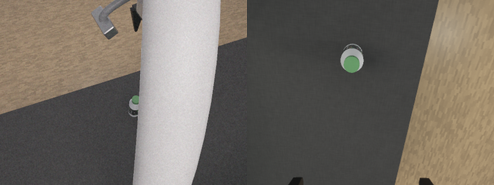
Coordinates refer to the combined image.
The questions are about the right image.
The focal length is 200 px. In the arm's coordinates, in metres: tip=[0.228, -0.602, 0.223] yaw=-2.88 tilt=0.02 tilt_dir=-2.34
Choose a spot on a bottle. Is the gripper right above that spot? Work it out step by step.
Bottle: pixel (352, 58)
Where the gripper would land: (358, 65)
Gap right in the image ≈ -0.011 m
Gap up in the image ≈ 0.013 m
Image right, in the arm's axes = (cos(yaw), sin(yaw)) = (cos(-2.88), sin(-2.88)) = (-0.966, -0.259)
Image up, in the arm's axes = (-sin(yaw), cos(yaw)) = (0.259, -0.966)
Move = gap right * image right + gap up * image up = -0.011 * (-0.966, -0.259) + 0.013 * (0.259, -0.966) = (0.014, -0.010) m
New position = tip + move = (0.228, -0.602) + (0.014, -0.010) = (0.242, -0.612) m
Distance to move = sqrt(0.014^2 + (-0.010)^2) = 0.017 m
Lined up (within 0.02 m)? 0.017 < 0.02, so yes
